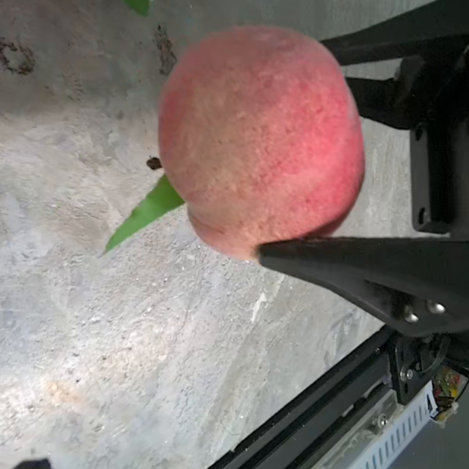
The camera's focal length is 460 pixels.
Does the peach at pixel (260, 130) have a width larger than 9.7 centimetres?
No
